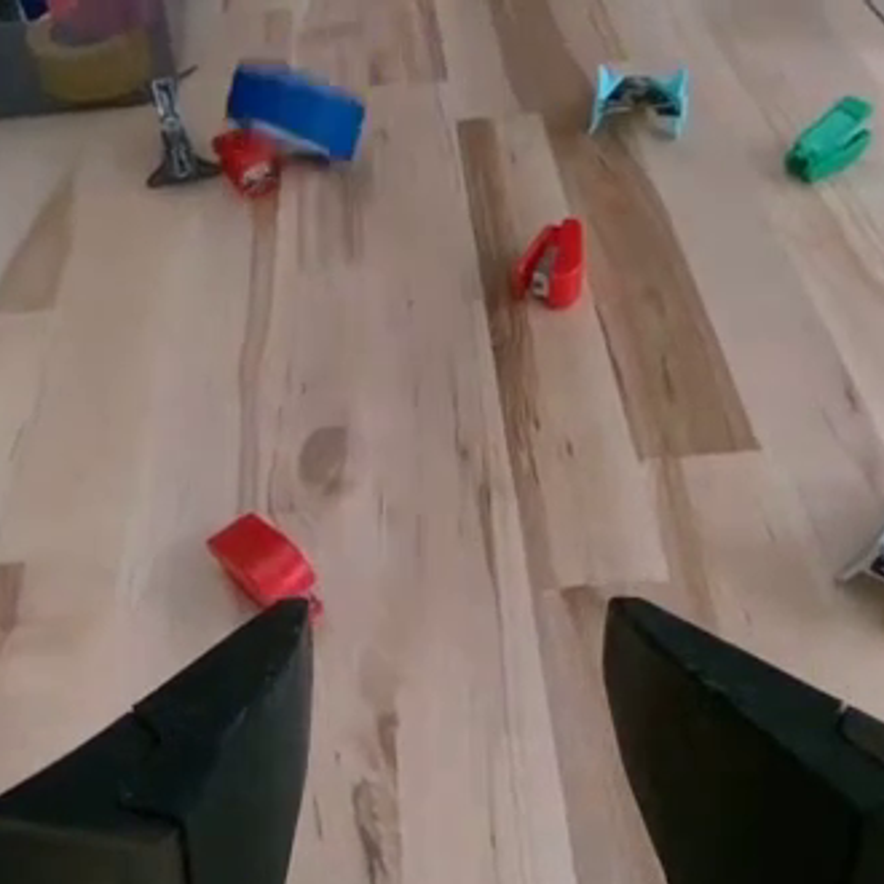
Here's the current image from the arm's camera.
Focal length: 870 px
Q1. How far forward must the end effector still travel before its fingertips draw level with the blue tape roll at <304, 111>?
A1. 34.0 centimetres

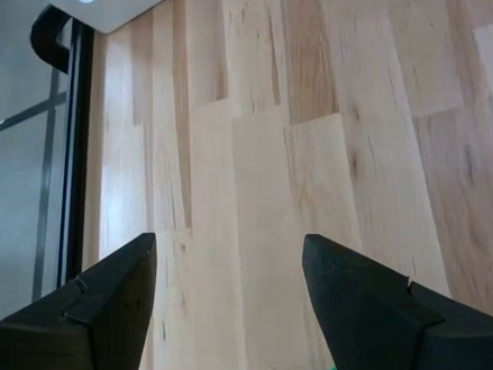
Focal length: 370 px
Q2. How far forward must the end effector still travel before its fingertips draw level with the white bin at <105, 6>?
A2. 34.3 centimetres

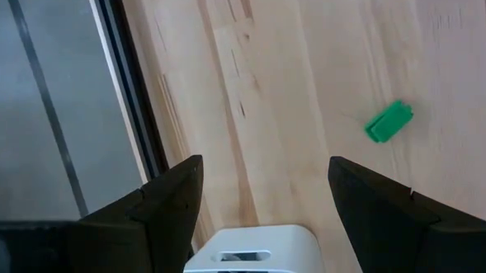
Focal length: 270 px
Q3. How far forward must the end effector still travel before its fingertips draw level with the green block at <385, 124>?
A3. 11.1 centimetres

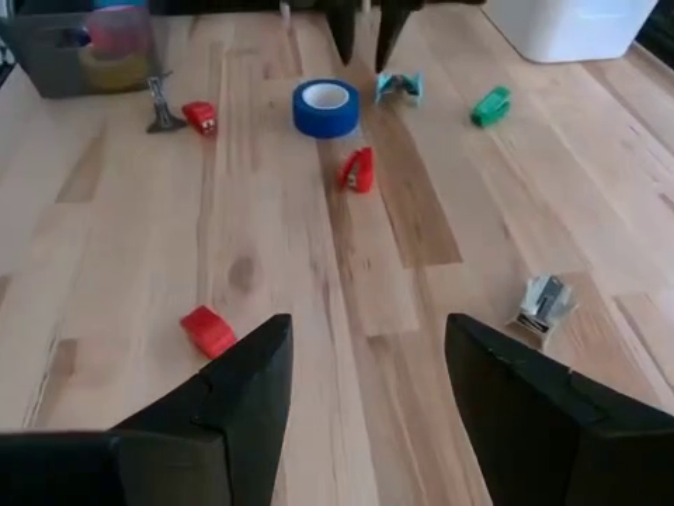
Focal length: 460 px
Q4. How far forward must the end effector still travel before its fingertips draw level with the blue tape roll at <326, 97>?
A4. 36.2 centimetres

